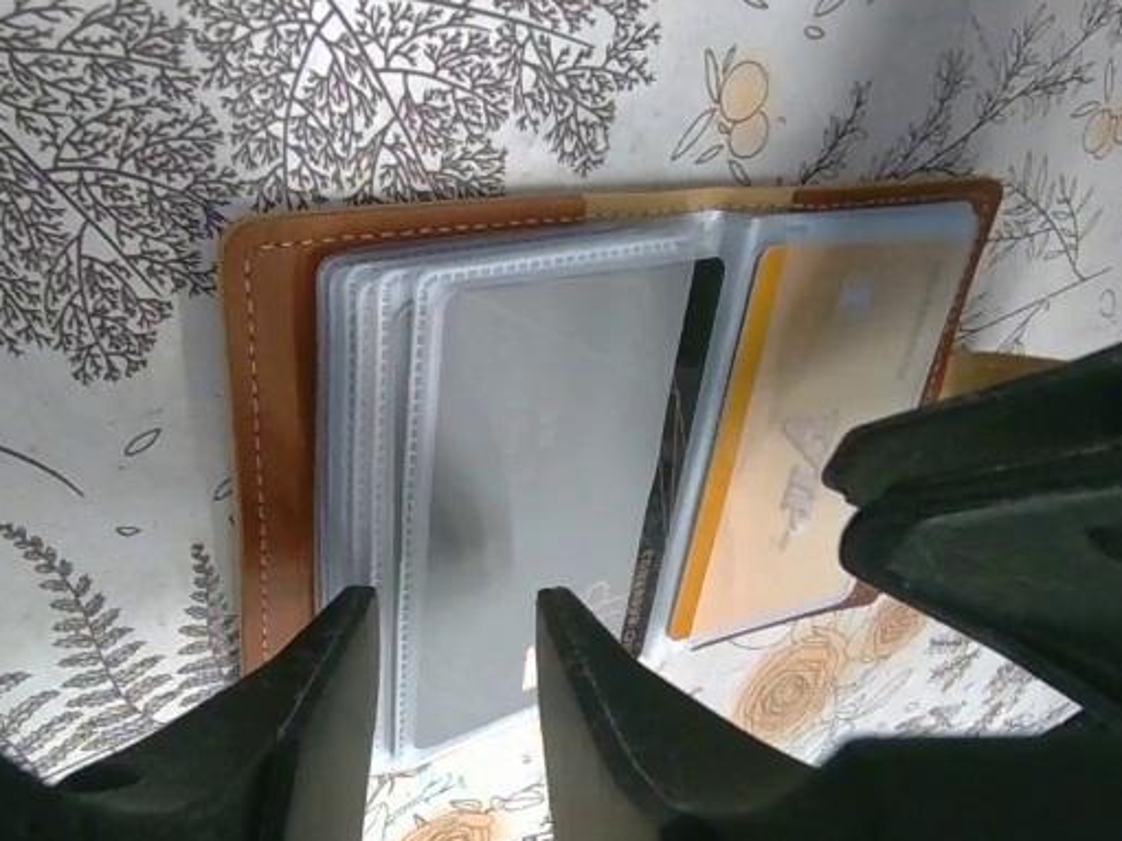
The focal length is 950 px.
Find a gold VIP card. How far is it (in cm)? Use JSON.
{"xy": [848, 297], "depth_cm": 17.6}
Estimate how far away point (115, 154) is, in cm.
11.7
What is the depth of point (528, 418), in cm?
14.9
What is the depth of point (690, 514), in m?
0.182
